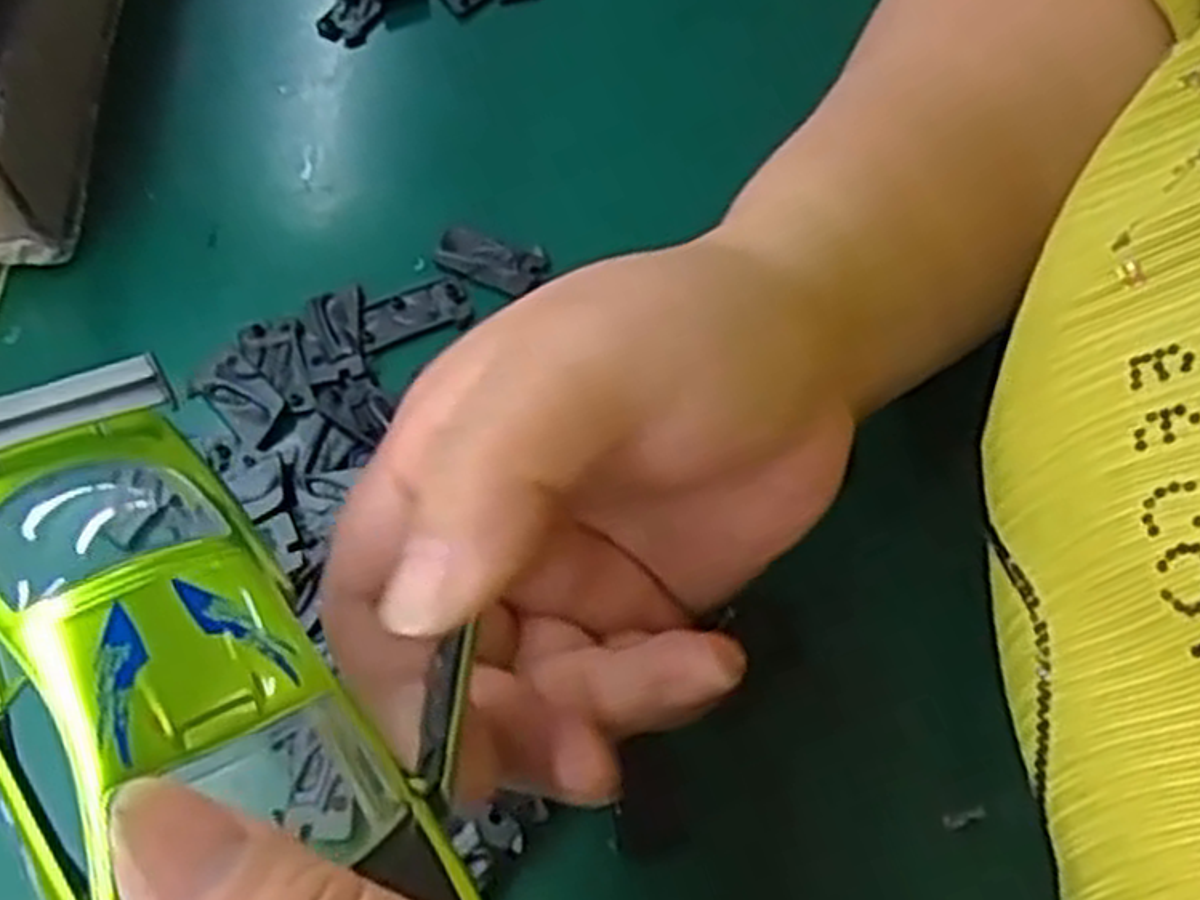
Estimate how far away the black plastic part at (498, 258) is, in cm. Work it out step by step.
Edge pixels: (435, 248), (547, 279)
Actual size ≈ 3.4 cm
Apparent size = √((547 − 435)² + (279 − 248)²) = 116 px
Focal length ≈ 1250 px
Distance = focal length × actual size ÷ apparent size = 1250 × 3.4 ÷ 116 = 36.6 cm
